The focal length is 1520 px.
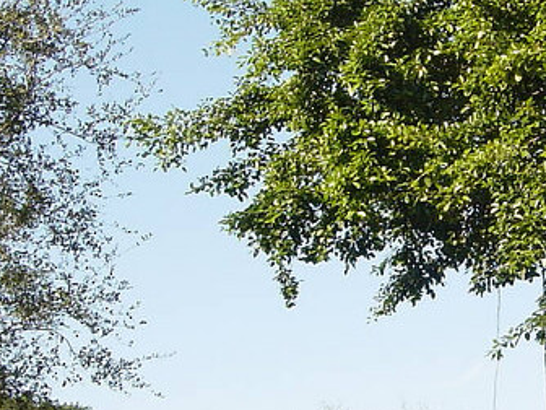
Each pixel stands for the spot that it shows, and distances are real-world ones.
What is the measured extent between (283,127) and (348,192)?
1.83 m

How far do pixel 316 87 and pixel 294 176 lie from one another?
115 centimetres

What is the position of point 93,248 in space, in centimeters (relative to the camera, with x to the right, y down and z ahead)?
(-207, 51, 1824)

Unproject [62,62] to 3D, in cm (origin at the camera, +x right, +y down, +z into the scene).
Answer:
(-237, -161, 1810)

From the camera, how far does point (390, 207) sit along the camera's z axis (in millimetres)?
18286

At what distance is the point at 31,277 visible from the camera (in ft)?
58.1

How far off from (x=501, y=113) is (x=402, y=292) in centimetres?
386

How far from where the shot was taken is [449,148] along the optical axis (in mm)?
17041

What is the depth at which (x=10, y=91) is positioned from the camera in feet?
57.6

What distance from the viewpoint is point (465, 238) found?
60.9ft

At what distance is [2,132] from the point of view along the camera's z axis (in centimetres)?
1749

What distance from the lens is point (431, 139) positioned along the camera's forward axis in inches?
675

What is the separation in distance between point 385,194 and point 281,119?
1.96 metres

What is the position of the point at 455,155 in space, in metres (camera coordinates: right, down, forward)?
(2.06, -0.57, 17.17)

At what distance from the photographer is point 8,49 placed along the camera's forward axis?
17661 mm

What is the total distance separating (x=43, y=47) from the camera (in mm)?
17851
